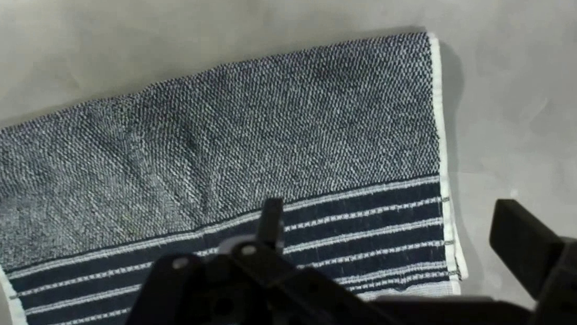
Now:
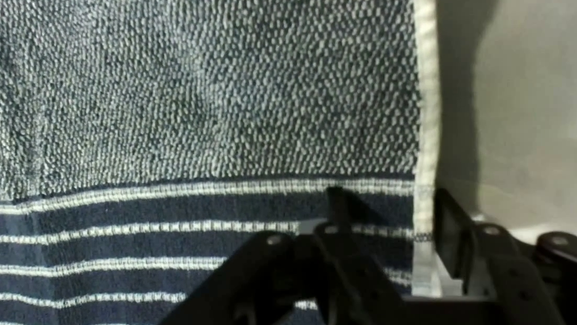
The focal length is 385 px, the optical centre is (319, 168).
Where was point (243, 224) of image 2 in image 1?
[349, 215]
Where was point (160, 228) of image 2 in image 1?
[297, 226]
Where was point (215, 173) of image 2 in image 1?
[333, 189]
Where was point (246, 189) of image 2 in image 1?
[351, 195]
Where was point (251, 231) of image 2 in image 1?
[354, 217]
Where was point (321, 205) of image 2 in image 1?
[393, 196]
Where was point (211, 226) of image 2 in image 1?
[329, 219]
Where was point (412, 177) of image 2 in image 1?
[438, 174]
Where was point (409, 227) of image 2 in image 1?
[439, 196]
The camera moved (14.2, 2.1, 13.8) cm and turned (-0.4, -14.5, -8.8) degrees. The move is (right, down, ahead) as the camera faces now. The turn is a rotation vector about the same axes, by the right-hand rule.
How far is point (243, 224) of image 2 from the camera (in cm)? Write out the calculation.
Match in image 1: (349, 215)
Lens distortion: small
With the camera's turn undone = (349, 215) rotated by (0.4, 14.5, 8.8) degrees = (443, 227)
Parallax in x = 443 - 243 = 200 px
Pixels from centre = 443 - 319 = 124 px
Depth = (focal length * move right - pixels from centre * move ahead) / parallax = (385 * 14.2 - 124 * 13.8) / 200 = (5467 - 1711.2) / 200 = 3755.8 / 200 = 18.8 cm
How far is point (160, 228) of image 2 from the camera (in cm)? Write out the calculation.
Match in image 1: (297, 226)
Lens distortion: small
With the camera's turn undone = (297, 226) rotated by (0.4, 14.5, 8.8) degrees = (386, 228)
Parallax in x = 386 - 160 = 226 px
Pixels from centre = 386 - 319 = 67 px
Depth = (focal length * move right - pixels from centre * move ahead) / parallax = (385 * 14.2 - 67 * 13.8) / 226 = (5467 - 924.6) / 226 = 4542.4 / 226 = 20.1 cm
